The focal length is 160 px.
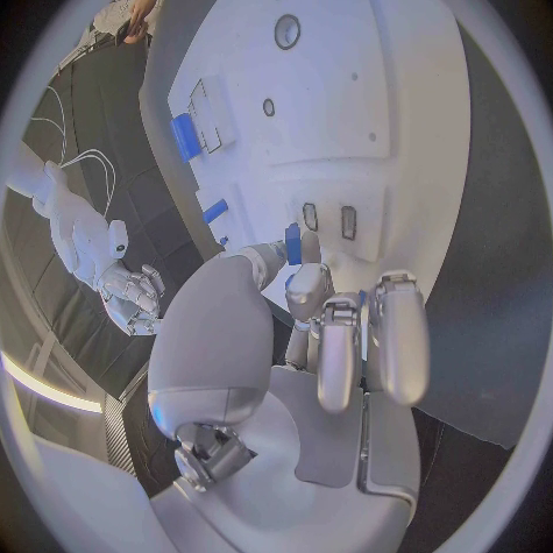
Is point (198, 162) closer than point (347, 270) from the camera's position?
No

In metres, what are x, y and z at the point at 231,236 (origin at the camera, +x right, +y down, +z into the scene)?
(-0.083, -0.058, 0.280)

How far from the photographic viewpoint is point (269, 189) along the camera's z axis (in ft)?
0.529

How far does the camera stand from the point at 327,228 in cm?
13.4

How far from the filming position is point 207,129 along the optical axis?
150 millimetres

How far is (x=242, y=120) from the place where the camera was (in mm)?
130

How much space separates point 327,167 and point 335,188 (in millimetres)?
15

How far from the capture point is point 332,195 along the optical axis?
11.3 cm

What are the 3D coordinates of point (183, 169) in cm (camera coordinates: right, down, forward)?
(-23.0, -21.2, 31.9)

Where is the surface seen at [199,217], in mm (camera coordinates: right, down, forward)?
(-220, -137, 411)

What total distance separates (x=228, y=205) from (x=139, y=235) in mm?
1087

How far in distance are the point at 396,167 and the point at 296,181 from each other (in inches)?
3.28

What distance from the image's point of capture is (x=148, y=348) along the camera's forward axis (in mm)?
1049

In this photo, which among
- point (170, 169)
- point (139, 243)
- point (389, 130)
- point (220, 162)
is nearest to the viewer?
point (389, 130)

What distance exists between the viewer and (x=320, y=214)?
13.1 cm

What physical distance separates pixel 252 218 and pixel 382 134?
181mm

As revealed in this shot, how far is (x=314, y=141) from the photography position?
3.83 inches

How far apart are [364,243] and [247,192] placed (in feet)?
0.488

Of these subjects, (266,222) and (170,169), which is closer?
(266,222)

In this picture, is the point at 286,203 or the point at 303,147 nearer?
the point at 303,147

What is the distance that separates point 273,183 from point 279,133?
4.6cm

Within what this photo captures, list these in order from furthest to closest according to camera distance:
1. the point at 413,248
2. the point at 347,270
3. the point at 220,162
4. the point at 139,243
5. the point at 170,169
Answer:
the point at 139,243
the point at 170,169
the point at 220,162
the point at 347,270
the point at 413,248

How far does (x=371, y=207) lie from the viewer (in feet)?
0.313
